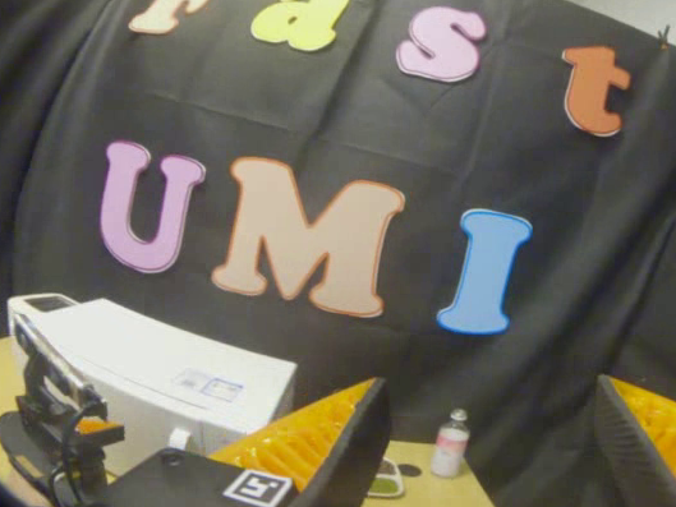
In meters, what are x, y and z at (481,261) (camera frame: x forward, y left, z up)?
(0.817, -0.297, -0.021)

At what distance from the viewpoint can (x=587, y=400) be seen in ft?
2.672

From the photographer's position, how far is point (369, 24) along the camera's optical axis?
0.838m

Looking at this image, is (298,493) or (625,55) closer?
(298,493)

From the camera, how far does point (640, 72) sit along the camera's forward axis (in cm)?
74.1

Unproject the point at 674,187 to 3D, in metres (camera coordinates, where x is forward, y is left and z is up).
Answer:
(0.723, -0.793, 0.171)

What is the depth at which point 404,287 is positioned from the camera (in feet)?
2.768

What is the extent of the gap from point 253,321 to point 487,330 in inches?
19.88

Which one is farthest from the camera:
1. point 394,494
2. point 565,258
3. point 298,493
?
point 565,258

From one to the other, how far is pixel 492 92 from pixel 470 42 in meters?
0.160

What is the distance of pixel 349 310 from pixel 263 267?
0.205m

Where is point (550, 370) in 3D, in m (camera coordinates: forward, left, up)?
(0.838, -0.473, -0.333)

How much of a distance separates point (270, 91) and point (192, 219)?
1.162ft

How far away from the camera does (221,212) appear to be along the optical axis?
86.7 centimetres

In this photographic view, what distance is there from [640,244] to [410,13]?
861mm

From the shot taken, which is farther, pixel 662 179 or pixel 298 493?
pixel 662 179

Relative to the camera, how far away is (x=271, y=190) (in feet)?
2.791

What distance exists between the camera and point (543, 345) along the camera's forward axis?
805 millimetres

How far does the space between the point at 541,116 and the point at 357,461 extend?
912mm

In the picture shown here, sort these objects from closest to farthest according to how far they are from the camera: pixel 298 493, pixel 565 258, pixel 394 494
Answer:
pixel 298 493 → pixel 394 494 → pixel 565 258

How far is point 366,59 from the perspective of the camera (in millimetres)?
841

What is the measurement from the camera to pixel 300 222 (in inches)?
33.39
